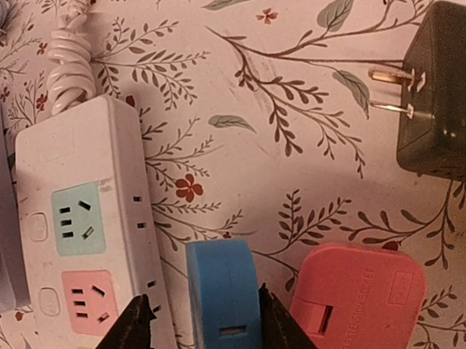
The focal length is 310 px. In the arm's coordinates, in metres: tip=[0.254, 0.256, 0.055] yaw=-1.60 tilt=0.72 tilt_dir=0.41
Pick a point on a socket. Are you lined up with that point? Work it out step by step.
Socket: at (443, 139)
Spot straight below the gripper: (238, 278)
Gap right in the picture ≈ 0.080 m
Gap up in the picture ≈ 0.048 m
Picture right, in the arm's axes = (cos(yaw), sin(yaw)) = (cos(-1.60), sin(-1.60)) = (-0.029, -1.000)
Picture up, in the arm's axes = (-sin(yaw), cos(yaw)) = (1.000, -0.029)
Move = gap right × picture right + gap up × picture up = 0.080 × (-0.029, -1.000) + 0.048 × (1.000, -0.029) = (0.046, -0.081) m
Target = tip + move = (0.254, 0.256) + (0.046, -0.081) = (0.300, 0.175) m
Length of the move = √(0.046² + (-0.081)²) = 0.093 m
Lined up (within 0.02 m)? 0.093 ≥ 0.02, so no
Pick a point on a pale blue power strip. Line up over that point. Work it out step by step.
Pale blue power strip: at (225, 301)
Spot straight below the gripper: (238, 278)
Gap right in the picture ≈ 0.014 m, ignoring height (the point only appears left of the landing spot because of the viewpoint)
Gap up in the picture ≈ 0.009 m, ignoring height (the point only appears below the landing spot because of the viewpoint)
Picture right, in the arm's axes = (cos(yaw), sin(yaw)) = (cos(-1.60), sin(-1.60)) = (-0.029, -1.000)
Picture up, in the arm's axes = (-sin(yaw), cos(yaw)) = (1.000, -0.029)
Move = gap right × picture right + gap up × picture up = 0.014 × (-0.029, -1.000) + 0.009 × (1.000, -0.029) = (0.009, -0.014) m
Target = tip + move = (0.254, 0.256) + (0.009, -0.014) = (0.263, 0.242) m
Length of the move = √(0.009² + (-0.014)²) = 0.017 m
Lined up already (within 0.02 m)? 0.017 < 0.02, so yes
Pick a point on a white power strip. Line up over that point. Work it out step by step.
White power strip: at (86, 222)
Spot straight below the gripper: (238, 278)
Gap right in the picture ≈ -0.064 m
Gap up in the picture ≈ 0.027 m
Picture right, in the arm's axes = (cos(yaw), sin(yaw)) = (cos(-1.60), sin(-1.60)) = (-0.029, -1.000)
Picture up, in the arm's axes = (-sin(yaw), cos(yaw)) = (1.000, -0.029)
Move = gap right × picture right + gap up × picture up = -0.064 × (-0.029, -1.000) + 0.027 × (1.000, -0.029) = (0.029, 0.063) m
Target = tip + move = (0.254, 0.256) + (0.029, 0.063) = (0.283, 0.319) m
Length of the move = √(0.029² + 0.063²) = 0.069 m
Lined up already (within 0.02 m)? 0.069 ≥ 0.02, so no
